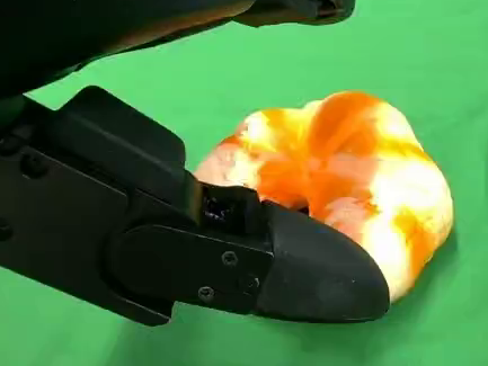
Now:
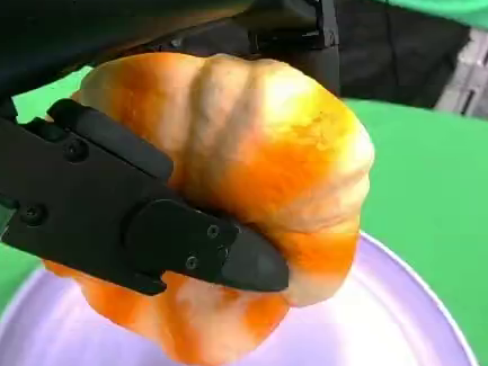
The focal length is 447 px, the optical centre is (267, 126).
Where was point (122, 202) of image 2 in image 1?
on the gripper
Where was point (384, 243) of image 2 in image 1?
out of view
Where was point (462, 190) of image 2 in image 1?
out of view
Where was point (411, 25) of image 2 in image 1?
out of view
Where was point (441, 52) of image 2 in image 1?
out of view
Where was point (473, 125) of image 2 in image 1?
out of view
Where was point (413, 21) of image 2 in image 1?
out of view
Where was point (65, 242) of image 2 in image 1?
on the gripper
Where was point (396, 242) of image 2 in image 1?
out of view
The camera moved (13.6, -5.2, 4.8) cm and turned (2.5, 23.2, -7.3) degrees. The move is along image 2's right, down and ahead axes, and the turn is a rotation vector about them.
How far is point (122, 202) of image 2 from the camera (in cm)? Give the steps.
Same point in image 1: it moves with the camera, so can't triangulate
Depth ≈ 8.6 cm
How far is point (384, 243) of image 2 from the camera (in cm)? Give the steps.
Same point in image 1: out of view, so can't triangulate
Depth ≈ 28.9 cm
